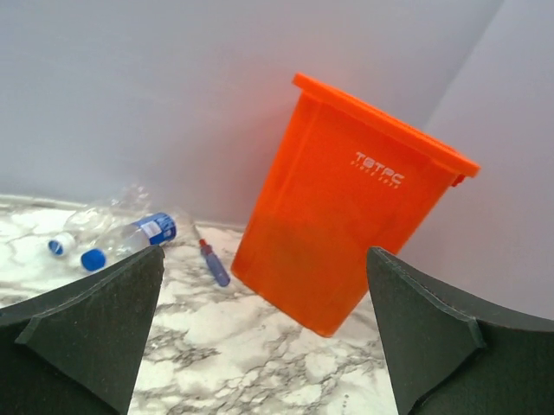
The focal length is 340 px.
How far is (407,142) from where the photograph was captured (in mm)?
452

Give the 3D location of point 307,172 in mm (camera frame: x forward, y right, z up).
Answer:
(536, 44, 62)

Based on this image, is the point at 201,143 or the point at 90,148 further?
the point at 201,143

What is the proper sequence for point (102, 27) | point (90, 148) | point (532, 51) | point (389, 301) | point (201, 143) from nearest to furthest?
point (389, 301) < point (102, 27) < point (90, 148) < point (201, 143) < point (532, 51)

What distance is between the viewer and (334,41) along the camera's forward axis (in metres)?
0.690

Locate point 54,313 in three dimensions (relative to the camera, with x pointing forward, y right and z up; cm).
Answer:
(7.8, -5.2, -2.4)

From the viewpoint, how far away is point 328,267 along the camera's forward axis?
0.565m

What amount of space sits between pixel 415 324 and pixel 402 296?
1.1cm

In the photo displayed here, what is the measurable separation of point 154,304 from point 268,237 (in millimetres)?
459

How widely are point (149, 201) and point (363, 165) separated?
43.4 centimetres

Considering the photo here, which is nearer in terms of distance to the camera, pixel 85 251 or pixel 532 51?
pixel 85 251

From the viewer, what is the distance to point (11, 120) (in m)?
0.526

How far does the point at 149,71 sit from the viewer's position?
57.2 cm

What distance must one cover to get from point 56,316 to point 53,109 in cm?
59.2

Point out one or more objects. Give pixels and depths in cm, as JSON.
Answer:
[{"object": "small blue-handled screwdriver", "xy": [213, 264], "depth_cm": 63.4}]

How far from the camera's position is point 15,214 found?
1.774 feet

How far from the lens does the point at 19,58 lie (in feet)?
1.605

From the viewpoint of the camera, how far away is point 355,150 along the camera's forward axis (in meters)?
0.493
